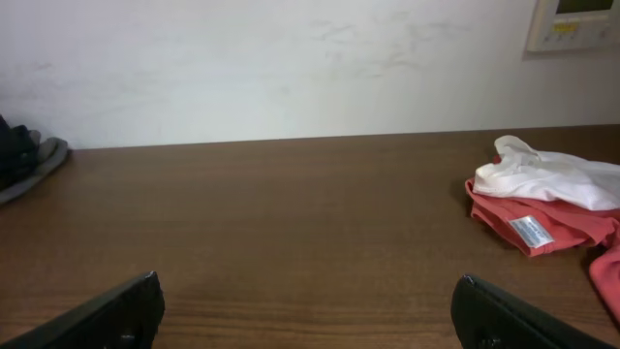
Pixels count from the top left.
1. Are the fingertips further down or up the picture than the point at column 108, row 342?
up
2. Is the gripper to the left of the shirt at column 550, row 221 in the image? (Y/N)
Y
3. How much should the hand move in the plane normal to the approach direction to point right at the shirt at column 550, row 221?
25.9 cm to the right and 11.4 cm down
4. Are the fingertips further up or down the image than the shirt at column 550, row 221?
down
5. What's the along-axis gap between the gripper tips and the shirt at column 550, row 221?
21.1 cm
